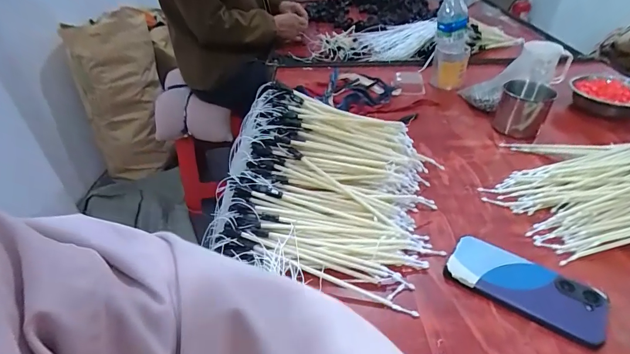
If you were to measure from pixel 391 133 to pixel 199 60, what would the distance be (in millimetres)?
754

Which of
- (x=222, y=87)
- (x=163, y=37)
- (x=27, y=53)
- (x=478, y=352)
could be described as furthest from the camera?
(x=163, y=37)

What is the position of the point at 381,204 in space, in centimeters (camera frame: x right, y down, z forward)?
(9.5, 3.9, 49.8)

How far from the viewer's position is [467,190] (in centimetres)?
56.7

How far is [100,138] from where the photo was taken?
1488mm

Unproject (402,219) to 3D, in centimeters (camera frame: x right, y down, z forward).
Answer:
(12.5, 6.1, 50.0)

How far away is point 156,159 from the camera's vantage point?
1.67 metres

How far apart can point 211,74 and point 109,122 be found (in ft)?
1.97

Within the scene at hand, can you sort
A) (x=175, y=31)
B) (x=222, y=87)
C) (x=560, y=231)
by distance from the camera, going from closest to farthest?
(x=560, y=231)
(x=175, y=31)
(x=222, y=87)

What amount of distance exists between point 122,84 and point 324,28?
92.1cm

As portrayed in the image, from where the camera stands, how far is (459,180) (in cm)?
58.2

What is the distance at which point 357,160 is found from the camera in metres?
0.52

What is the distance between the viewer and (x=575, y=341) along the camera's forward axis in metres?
0.37

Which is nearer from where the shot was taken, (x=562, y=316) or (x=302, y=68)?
(x=562, y=316)

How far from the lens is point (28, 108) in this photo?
1.24 m

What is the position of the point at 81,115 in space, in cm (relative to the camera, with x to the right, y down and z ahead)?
(-96.1, -25.2, 143.6)

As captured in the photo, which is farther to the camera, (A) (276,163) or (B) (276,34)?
(B) (276,34)

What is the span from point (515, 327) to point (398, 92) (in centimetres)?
61.1

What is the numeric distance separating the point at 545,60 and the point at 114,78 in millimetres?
1611

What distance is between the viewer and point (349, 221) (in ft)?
1.55

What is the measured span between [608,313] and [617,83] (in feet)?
2.11

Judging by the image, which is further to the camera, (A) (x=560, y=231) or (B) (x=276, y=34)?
(B) (x=276, y=34)

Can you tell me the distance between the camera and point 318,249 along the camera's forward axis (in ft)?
1.44
